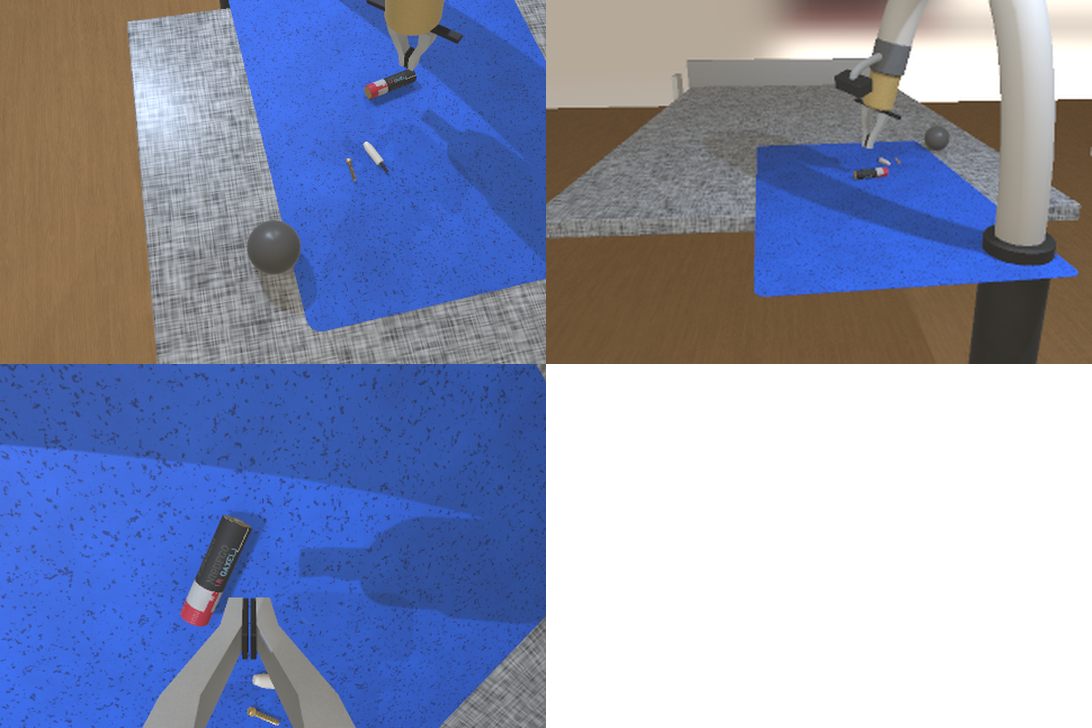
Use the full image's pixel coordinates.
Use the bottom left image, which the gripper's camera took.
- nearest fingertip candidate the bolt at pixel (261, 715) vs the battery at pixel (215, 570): the battery
